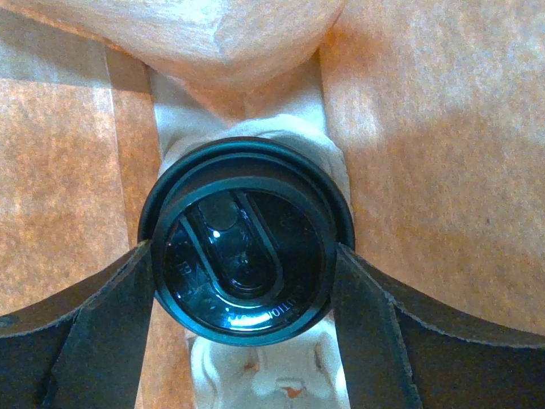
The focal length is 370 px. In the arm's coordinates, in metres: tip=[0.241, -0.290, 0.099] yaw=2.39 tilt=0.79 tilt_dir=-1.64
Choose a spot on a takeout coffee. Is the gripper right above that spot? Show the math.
Takeout coffee: pixel (246, 256)
Where the gripper would land: (245, 254)
Offset right in the image ≈ 0.003 m
Offset up in the image ≈ 0.001 m
Image right, in the arm's axes = (cos(yaw), sin(yaw)) = (cos(2.39), sin(2.39)) = (-0.731, 0.683)
Image up, in the arm's axes = (-sin(yaw), cos(yaw)) = (-0.683, -0.731)
Move = offset right × image right + offset up × image up = 0.003 × (-0.731, 0.683) + 0.001 × (-0.683, -0.731) = (-0.003, 0.001) m
Goal = tip + move = (0.241, -0.290) + (-0.003, 0.001) = (0.238, -0.289) m
Distance to move = √((-0.003)² + 0.001²) = 0.003 m
Lined up (within 0.02 m)? 0.003 < 0.02, so yes
